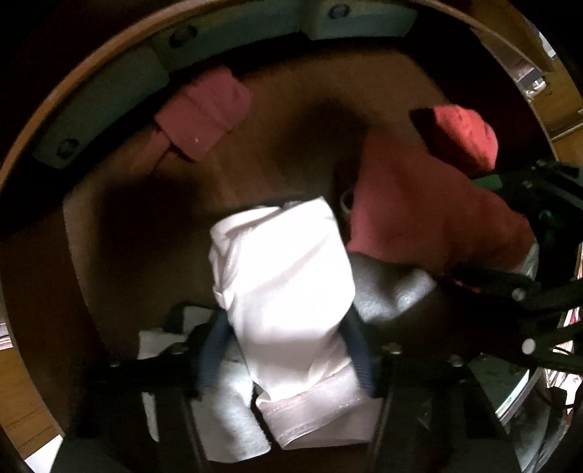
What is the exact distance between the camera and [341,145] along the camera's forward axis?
0.129 m

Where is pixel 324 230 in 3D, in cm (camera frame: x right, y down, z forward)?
(1.8, -0.7, 10.4)

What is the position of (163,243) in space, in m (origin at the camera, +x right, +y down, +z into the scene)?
(-0.074, -0.002, 0.121)

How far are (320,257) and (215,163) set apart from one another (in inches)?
3.30

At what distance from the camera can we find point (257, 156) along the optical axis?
12.5 cm

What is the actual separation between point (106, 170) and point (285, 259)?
15.3 centimetres

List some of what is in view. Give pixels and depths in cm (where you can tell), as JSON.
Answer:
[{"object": "open wooden drawer", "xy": [277, 146], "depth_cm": 12.6}, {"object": "grey towel-like cloth", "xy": [390, 291]}]

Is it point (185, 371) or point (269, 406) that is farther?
point (269, 406)

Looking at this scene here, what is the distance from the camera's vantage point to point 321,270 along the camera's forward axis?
0.324 feet

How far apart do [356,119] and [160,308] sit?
0.178 meters

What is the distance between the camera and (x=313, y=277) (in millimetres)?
98

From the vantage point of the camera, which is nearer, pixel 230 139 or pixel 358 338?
pixel 358 338

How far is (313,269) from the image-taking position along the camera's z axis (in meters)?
0.099

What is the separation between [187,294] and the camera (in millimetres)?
121

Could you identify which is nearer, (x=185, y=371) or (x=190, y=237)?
(x=185, y=371)

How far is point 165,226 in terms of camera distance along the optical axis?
4.78 inches

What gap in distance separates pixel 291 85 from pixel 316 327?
0.504ft

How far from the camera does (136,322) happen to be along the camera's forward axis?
117 millimetres
